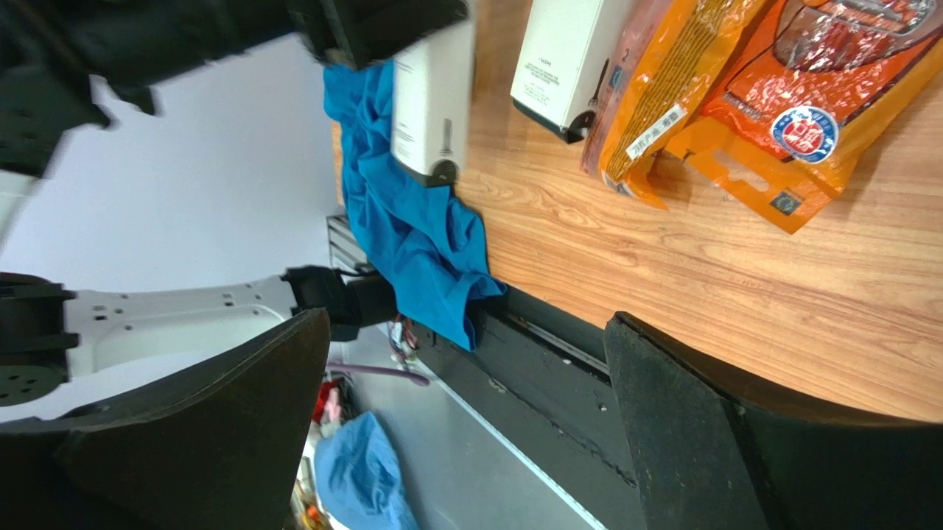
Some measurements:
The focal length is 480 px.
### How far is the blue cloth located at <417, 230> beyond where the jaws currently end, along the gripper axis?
Approx. 28.3 cm

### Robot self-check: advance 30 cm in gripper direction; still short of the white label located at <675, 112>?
No

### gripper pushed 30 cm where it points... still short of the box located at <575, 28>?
No

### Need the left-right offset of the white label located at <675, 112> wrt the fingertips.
10.2 cm right

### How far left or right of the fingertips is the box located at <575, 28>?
6.1 cm right

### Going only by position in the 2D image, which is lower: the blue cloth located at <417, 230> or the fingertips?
The fingertips

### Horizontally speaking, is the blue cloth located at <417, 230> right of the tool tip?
No

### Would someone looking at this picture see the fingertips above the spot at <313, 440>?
Yes

